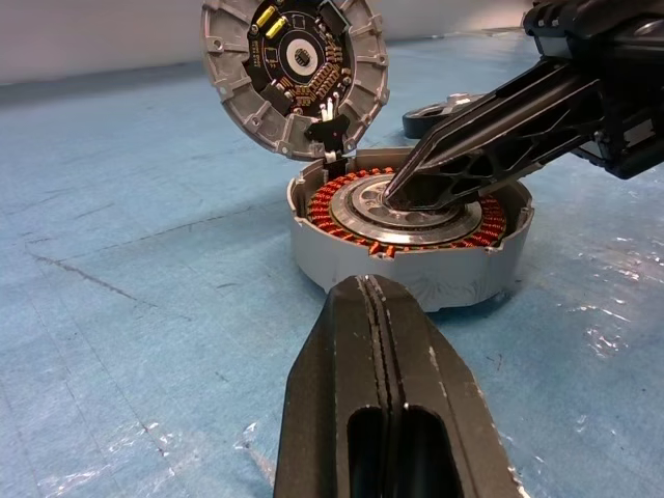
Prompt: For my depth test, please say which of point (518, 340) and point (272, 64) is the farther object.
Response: Point (272, 64)

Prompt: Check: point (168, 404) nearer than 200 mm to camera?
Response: Yes

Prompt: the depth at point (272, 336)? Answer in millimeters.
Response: 141 mm

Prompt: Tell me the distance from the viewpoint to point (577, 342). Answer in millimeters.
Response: 137 mm

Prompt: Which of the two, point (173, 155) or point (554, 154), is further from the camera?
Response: Point (173, 155)

